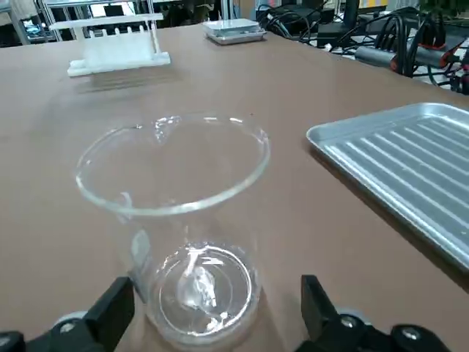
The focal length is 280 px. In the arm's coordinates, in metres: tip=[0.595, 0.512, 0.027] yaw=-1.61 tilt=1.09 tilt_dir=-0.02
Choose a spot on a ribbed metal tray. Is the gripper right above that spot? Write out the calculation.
Ribbed metal tray: at (411, 169)
Going straight down, the gripper lands at: (222, 297)
Offset right in the picture ≈ 0.170 m
Offset up in the picture ≈ 0.122 m
Picture right, in the arm's axes = (cos(yaw), sin(yaw)) = (cos(-1.61), sin(-1.61)) = (-0.039, -0.999)
Picture up, in the arm's axes = (-sin(yaw), cos(yaw)) = (0.999, -0.039)
Move = offset right × picture right + offset up × picture up = 0.170 × (-0.039, -0.999) + 0.122 × (0.999, -0.039) = (0.115, -0.175) m
Goal = tip + move = (0.595, 0.512) + (0.115, -0.175) = (0.710, 0.337) m
Distance to move = √(0.115² + (-0.175)²) = 0.209 m
Lined up (within 0.02 m)? 0.209 ≥ 0.02, so no
